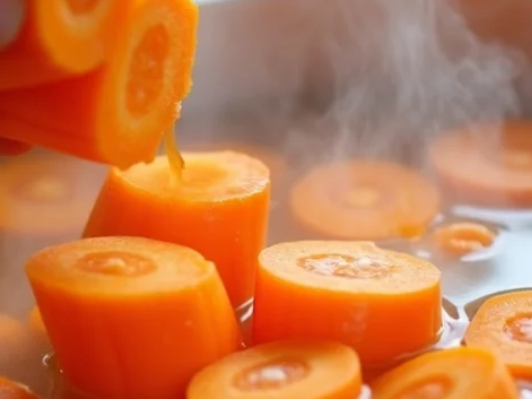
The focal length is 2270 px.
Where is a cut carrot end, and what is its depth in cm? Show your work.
Position in the image: (113, 89)
Endpoints: (26, 144), (197, 24)
Size in pixels = √((197 - 26)² + (144 - 24)²) = 209 px
True size ≈ 3.6 cm
Depth = focal length × true size / size in pixels = 2270 × 3.6 / 209 = 39.1 cm
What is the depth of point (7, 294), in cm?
44.6
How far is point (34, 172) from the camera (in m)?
0.496
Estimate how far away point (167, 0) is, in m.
0.392
